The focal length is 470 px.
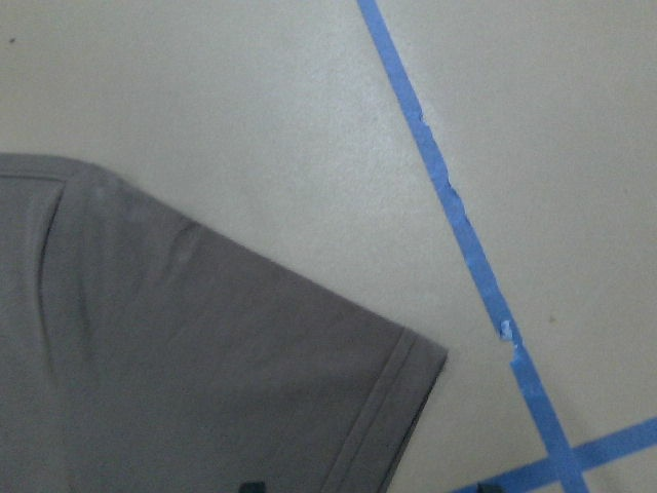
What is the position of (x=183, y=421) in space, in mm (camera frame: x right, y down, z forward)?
(-69, 83, 224)

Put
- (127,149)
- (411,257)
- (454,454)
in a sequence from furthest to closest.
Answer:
(127,149), (411,257), (454,454)

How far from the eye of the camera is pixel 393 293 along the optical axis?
232 millimetres

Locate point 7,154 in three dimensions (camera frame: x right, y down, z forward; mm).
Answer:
(-189, -53, 278)

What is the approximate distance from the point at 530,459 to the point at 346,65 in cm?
22.1

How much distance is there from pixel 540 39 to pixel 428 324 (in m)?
0.172

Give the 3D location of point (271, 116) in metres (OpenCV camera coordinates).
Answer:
(-0.033, -0.072, 0.268)

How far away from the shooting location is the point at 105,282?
0.248m

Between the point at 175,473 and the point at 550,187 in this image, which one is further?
the point at 550,187

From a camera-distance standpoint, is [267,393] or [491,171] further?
[491,171]

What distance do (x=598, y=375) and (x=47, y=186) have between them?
0.300m

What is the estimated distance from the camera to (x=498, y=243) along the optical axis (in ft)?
0.766

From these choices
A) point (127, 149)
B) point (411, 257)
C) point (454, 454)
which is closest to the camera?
point (454, 454)

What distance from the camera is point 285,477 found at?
213 millimetres

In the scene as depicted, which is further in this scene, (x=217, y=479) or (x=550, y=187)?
(x=550, y=187)

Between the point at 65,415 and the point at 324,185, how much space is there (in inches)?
6.73

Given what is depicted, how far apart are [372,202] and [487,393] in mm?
107

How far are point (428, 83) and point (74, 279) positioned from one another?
0.716 ft

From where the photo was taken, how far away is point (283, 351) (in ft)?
0.752

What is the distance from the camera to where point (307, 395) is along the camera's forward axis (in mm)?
222

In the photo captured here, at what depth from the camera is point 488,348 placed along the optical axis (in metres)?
0.220

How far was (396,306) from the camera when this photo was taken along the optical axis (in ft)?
0.755

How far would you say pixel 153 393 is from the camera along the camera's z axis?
228 millimetres
